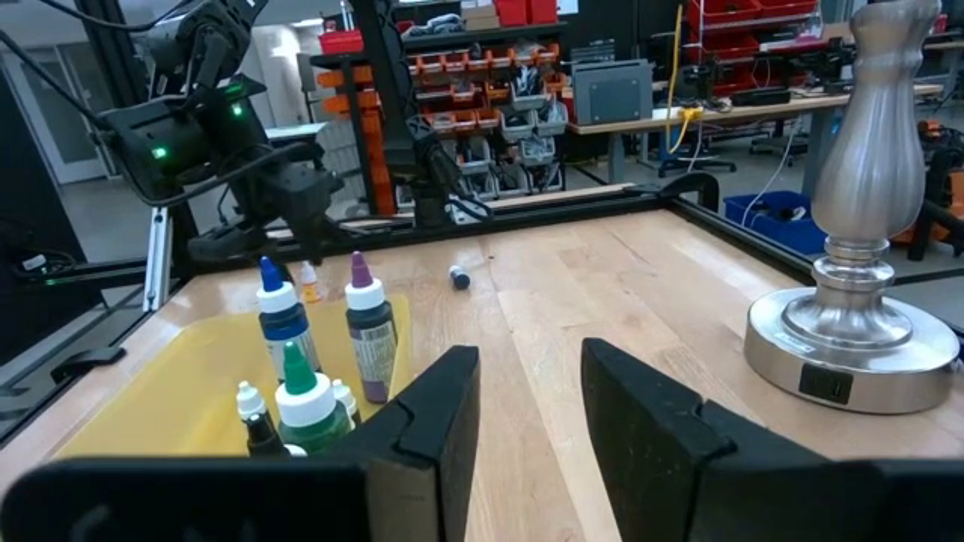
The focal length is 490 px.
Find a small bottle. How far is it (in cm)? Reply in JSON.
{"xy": [369, 316], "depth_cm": 35.2}
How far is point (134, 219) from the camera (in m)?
3.520
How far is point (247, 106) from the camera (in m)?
0.459
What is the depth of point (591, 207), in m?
0.763
